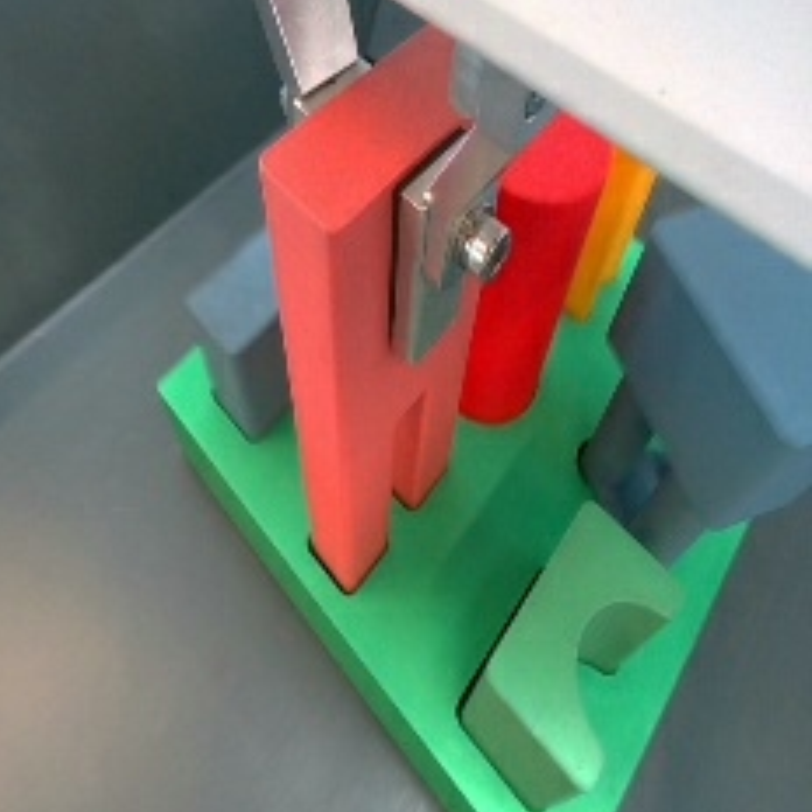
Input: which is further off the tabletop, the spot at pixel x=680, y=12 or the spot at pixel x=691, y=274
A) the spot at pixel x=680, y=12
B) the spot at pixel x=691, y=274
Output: A
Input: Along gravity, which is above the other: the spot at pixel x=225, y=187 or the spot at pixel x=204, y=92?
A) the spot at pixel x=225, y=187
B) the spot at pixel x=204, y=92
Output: B
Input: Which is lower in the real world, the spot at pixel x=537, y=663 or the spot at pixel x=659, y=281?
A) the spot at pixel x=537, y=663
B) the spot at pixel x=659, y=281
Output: A
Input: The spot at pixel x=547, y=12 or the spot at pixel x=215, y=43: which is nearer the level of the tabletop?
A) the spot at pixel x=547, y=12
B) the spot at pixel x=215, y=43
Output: B
